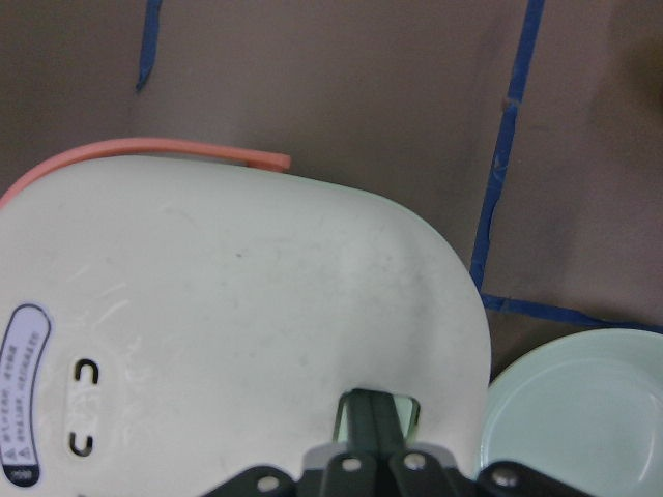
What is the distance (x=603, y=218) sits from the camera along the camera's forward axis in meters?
0.323

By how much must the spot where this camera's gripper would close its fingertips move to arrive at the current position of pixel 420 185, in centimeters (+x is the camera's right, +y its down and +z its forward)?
(4.5, -10.0, 16.6)

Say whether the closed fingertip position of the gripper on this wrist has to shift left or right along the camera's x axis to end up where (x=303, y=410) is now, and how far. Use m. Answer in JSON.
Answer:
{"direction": "left", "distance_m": 0.022}

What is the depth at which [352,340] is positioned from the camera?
15.1 centimetres

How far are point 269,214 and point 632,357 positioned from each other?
0.289 meters

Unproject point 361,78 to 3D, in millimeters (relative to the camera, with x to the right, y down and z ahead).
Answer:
(15, -111, 317)

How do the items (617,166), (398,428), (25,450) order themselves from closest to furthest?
(398,428) < (25,450) < (617,166)

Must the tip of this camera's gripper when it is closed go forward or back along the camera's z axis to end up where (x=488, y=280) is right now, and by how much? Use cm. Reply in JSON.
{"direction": "forward", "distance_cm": 17.3}

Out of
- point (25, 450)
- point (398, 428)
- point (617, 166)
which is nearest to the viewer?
point (398, 428)

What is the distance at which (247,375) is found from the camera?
0.152 meters

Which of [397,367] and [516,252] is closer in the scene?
[397,367]

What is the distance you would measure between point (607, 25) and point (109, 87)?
1.086 feet

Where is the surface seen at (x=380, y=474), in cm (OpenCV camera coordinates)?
(1.0, 5.5, 11.4)

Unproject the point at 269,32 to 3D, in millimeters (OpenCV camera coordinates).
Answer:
(-45, -141, 316)

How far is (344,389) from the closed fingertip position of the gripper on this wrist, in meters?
0.018

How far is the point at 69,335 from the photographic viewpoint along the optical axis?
15.1cm

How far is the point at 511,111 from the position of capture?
31.6cm

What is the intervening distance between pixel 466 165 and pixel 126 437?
25.6 centimetres

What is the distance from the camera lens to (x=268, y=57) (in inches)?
12.53

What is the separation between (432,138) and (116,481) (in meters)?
0.260

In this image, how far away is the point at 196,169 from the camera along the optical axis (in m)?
0.161

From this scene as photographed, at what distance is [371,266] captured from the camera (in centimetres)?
15.0

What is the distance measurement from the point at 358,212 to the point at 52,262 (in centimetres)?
9.8

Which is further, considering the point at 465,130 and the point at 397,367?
the point at 465,130

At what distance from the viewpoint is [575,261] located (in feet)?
1.075

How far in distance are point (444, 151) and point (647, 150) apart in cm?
13.3
